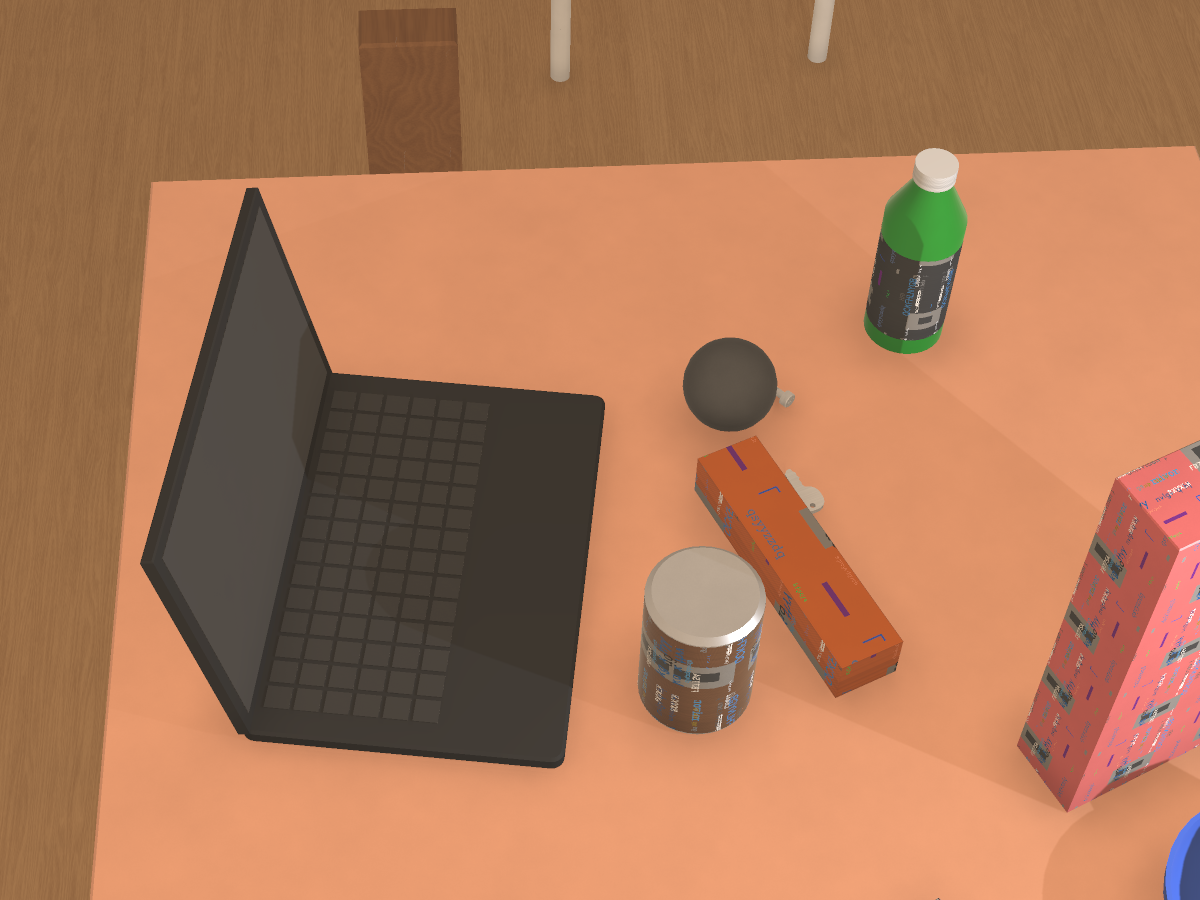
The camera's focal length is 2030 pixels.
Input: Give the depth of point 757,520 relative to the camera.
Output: 1.36 m
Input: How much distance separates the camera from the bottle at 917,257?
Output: 1.42 m
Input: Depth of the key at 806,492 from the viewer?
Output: 1.41 m
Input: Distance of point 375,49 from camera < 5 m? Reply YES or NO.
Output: YES
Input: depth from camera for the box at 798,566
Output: 1.33 m
